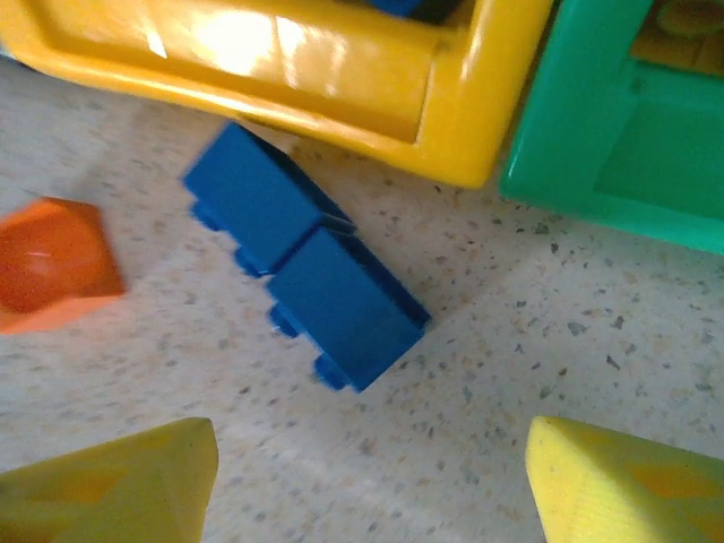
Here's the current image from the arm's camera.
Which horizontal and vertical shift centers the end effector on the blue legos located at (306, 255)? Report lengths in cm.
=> 1.4 left; 3.4 up
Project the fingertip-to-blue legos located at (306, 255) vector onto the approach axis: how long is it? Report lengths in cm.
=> 2.0
